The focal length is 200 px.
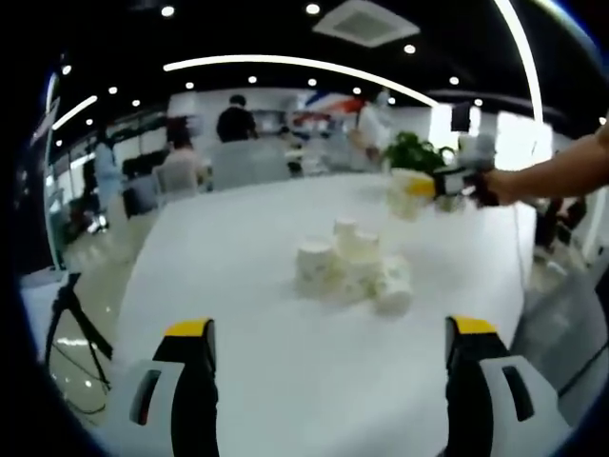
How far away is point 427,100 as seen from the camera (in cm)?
415.6

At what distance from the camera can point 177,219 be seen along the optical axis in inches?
24.84

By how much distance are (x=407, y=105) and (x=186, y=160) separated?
6.20 m

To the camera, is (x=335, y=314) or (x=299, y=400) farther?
(x=335, y=314)

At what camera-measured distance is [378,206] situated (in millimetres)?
769

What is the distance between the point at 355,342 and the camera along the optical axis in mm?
252

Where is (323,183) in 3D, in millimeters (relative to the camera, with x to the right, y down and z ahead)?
(-4, -280, 1097)

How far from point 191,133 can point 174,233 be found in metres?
2.55

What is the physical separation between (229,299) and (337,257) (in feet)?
0.66

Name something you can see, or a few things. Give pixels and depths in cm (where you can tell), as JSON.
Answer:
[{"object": "white table", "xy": [238, 286], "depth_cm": 34.8}, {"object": "cup", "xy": [402, 198], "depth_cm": 34.5}, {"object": "tripod", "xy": [71, 302]}]

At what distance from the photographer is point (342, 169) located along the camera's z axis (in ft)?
8.64

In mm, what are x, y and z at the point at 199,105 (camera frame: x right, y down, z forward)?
(-2885, -2984, 3320)

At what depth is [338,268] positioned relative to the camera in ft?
1.04

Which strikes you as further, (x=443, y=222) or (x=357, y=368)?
(x=443, y=222)

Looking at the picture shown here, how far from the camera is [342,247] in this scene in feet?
1.08

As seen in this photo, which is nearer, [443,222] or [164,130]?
[443,222]

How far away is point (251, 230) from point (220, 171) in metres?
0.64

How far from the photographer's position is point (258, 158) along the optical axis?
105.7 cm
